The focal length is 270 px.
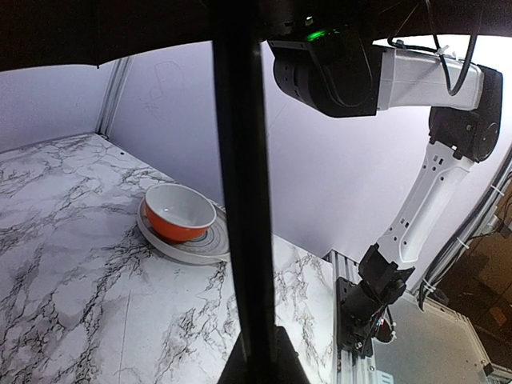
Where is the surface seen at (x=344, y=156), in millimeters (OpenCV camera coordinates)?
(189, -91, 589)

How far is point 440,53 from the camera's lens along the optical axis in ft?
0.687

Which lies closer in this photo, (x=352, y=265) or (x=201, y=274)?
(x=201, y=274)

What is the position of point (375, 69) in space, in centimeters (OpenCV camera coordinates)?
(8.9, -9.9, 18.1)

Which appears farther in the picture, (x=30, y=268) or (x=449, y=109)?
(x=449, y=109)

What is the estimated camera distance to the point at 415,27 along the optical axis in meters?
0.165

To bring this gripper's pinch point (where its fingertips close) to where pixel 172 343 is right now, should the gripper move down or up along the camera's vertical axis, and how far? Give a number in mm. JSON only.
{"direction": "down", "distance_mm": 113}

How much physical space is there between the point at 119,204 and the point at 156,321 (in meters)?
0.244

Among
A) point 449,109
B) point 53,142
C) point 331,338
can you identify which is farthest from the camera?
point 53,142

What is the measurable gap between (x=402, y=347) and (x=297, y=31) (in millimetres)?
543

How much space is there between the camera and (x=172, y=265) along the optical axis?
1.238 ft

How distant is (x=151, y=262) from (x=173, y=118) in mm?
416

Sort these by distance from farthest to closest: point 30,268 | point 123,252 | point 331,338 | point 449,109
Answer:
1. point 331,338
2. point 123,252
3. point 449,109
4. point 30,268

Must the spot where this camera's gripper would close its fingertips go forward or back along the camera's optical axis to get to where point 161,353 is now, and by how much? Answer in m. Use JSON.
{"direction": "forward", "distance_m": 0.156}

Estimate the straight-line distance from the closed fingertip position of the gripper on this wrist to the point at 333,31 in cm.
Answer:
17.6

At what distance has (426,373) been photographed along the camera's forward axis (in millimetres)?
370

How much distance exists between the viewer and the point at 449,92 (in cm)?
22.1

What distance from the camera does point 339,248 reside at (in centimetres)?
66.0

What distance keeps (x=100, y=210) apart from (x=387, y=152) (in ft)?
1.952

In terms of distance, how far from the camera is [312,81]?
16.8cm

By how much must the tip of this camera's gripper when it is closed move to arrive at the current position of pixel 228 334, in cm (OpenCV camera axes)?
(-4.3, 12.2, 22.1)

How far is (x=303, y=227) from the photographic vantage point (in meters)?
0.661

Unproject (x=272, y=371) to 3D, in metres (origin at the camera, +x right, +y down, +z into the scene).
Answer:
(0.003, 0.046, 0.062)

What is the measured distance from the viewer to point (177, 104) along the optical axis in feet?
2.089

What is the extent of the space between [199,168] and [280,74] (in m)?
0.504

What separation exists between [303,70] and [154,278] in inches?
12.38
